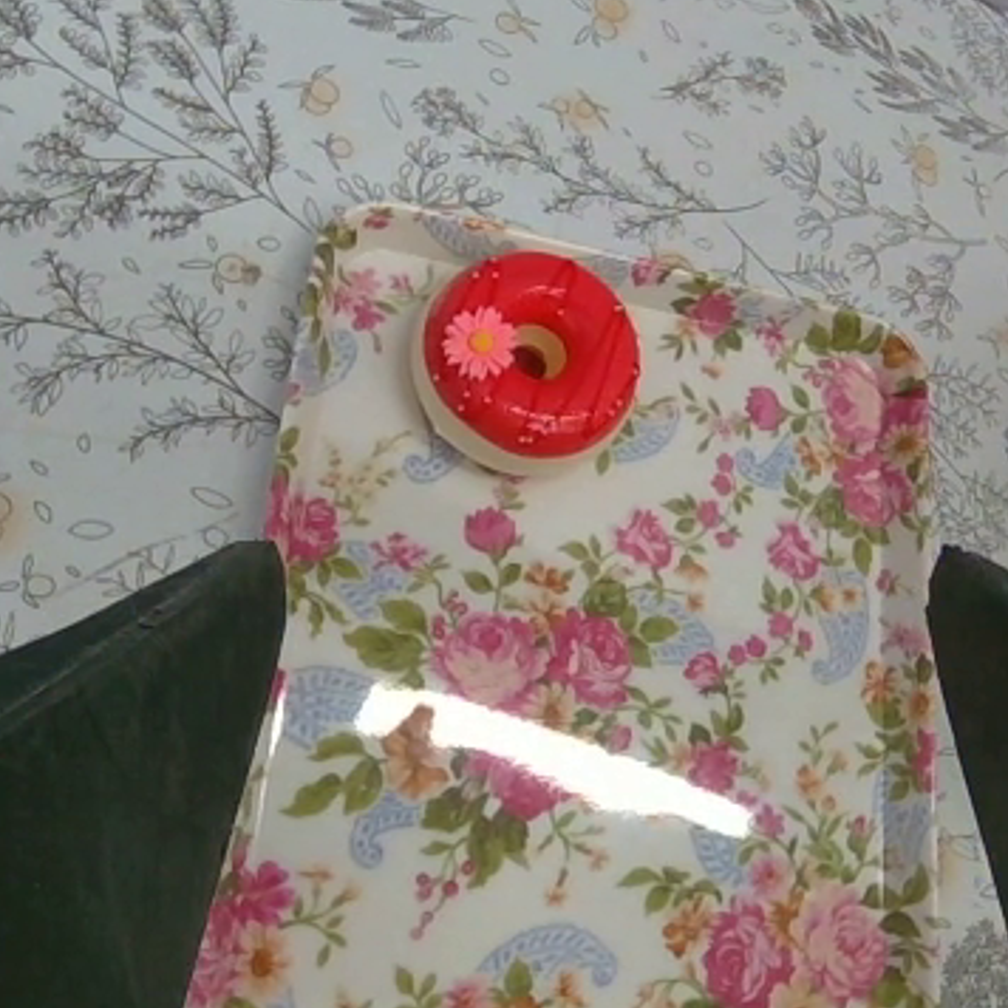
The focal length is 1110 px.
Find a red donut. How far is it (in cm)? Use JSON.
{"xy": [530, 346], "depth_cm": 32.6}
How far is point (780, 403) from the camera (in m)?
0.385
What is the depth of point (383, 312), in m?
0.341
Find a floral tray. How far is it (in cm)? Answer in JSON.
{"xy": [587, 839], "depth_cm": 31.8}
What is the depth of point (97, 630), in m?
0.108
